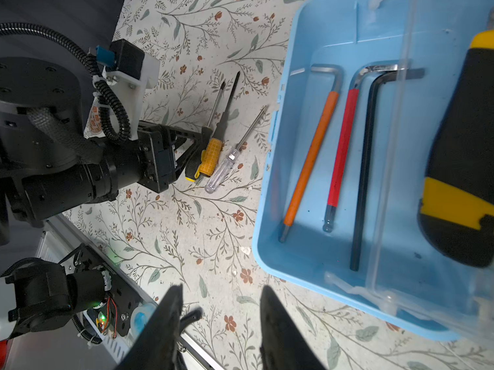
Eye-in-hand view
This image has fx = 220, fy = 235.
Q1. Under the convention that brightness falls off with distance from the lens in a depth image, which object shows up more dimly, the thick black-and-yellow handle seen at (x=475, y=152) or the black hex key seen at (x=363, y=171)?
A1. The black hex key

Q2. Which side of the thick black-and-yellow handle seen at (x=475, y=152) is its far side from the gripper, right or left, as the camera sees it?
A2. Right

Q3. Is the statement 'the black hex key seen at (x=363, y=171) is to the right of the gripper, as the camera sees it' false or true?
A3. True

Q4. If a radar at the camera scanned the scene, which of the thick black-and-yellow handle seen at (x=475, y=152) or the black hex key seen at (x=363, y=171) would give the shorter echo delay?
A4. The thick black-and-yellow handle

